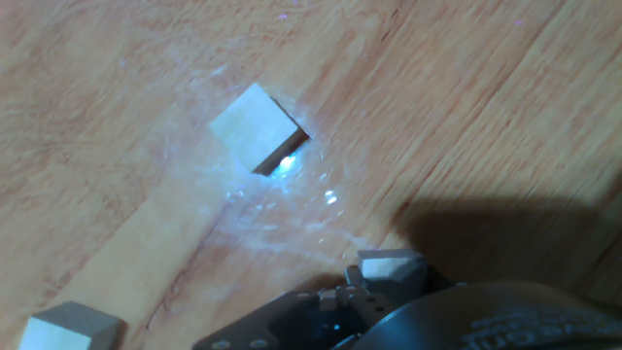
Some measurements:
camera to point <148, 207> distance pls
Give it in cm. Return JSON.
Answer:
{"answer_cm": 23}
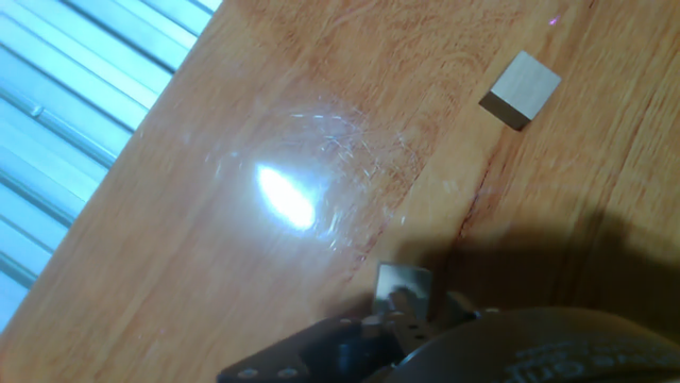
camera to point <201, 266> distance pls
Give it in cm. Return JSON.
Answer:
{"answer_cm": 30}
